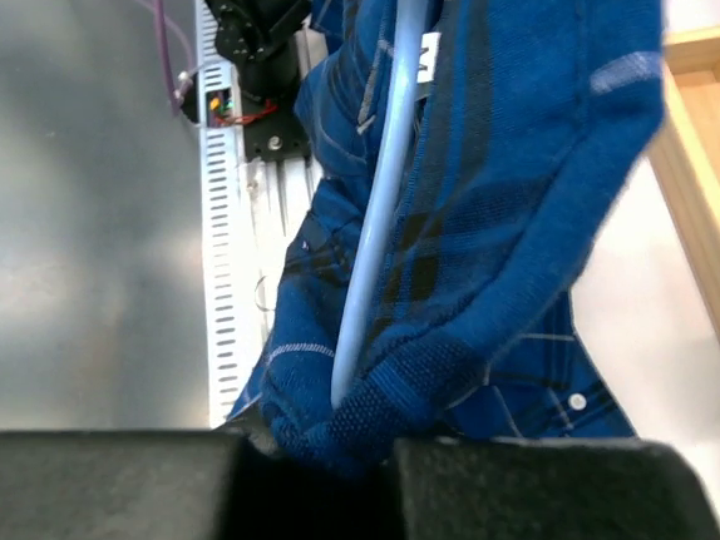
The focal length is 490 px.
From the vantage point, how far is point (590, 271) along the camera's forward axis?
0.458m

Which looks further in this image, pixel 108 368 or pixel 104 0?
pixel 104 0

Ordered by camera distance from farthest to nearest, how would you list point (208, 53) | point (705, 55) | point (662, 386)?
point (208, 53) → point (705, 55) → point (662, 386)

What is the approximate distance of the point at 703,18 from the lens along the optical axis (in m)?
0.557

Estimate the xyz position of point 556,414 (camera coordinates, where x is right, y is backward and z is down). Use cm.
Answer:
(16.4, -40.9, 12.0)

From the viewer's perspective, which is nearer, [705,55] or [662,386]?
[662,386]

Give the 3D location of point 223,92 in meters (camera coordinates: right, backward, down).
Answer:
(-0.154, -0.553, -0.202)

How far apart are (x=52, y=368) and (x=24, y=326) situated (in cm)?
5.5

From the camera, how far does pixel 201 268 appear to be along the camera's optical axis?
476mm

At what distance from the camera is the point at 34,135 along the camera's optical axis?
1.785 feet

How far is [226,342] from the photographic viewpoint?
44.9 centimetres

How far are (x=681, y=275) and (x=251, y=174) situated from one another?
42.6 centimetres

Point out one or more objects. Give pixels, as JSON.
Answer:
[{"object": "hanger wire", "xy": [385, 179]}]

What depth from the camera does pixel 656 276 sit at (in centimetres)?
45.3

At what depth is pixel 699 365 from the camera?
423 millimetres

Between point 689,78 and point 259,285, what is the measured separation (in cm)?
50.0

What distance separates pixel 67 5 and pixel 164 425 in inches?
21.68

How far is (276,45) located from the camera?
1.458 ft
